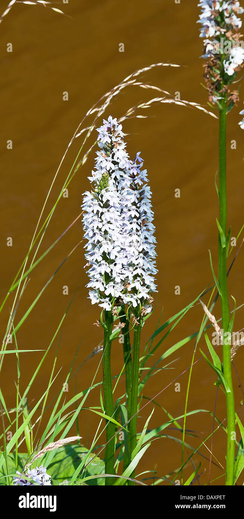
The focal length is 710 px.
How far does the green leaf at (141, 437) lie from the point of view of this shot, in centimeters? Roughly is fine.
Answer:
47 centimeters
